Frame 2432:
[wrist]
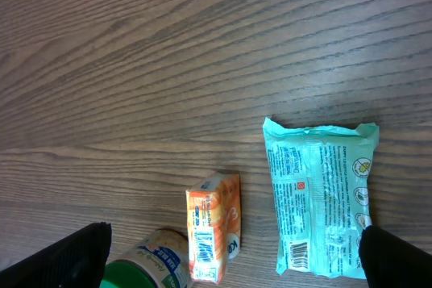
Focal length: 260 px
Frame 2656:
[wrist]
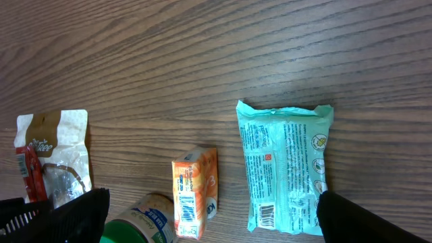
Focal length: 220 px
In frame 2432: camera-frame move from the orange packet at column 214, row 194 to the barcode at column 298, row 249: 62 millimetres right, 43 millimetres down and 11 millimetres forward
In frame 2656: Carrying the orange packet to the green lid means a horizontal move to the left in the frame.
